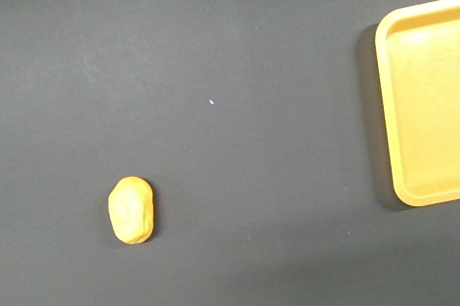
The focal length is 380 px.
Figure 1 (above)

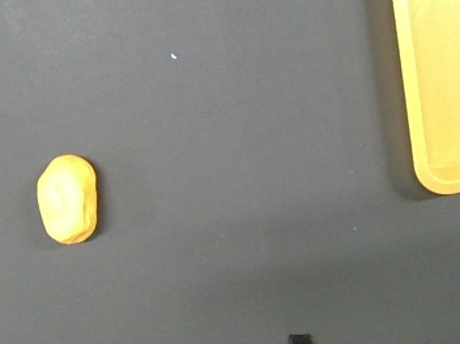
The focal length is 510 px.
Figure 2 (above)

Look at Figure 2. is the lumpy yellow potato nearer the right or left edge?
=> left
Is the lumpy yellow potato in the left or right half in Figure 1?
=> left
